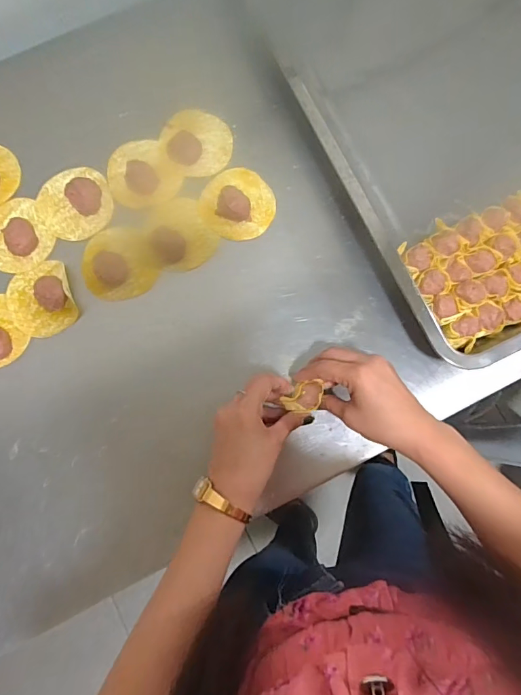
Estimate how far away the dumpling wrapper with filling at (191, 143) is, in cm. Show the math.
Endpoints: (159, 143), (233, 143)
Physical size ≈ 8.4 cm
Size in the image = 233 - 159 = 74 px
Focal length ≈ 440 px
Depth = focal length * physical size / size in the image = 440 * 8.4 / 74 = 49.9 cm
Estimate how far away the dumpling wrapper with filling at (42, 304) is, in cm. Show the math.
Endpoints: (29, 271), (57, 334)
Physical size ≈ 7.4 cm
Size in the image = sqrt((57 - 29)^2 + (334 - 271)^2) = 69 px
Depth = focal length * physical size / size in the image = 440 * 7.4 / 69 = 47.2 cm
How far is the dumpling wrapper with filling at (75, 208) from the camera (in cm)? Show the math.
Endpoints: (36, 204), (113, 204)
Physical size ≈ 8.7 cm
Size in the image = 113 - 36 = 77 px
Depth = focal length * physical size / size in the image = 440 * 8.7 / 77 = 49.7 cm
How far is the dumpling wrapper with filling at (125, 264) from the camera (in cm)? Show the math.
Endpoints: (81, 269), (159, 269)
Physical size ≈ 8.5 cm
Size in the image = 159 - 81 = 78 px
Depth = focal length * physical size / size in the image = 440 * 8.5 / 78 = 47.9 cm
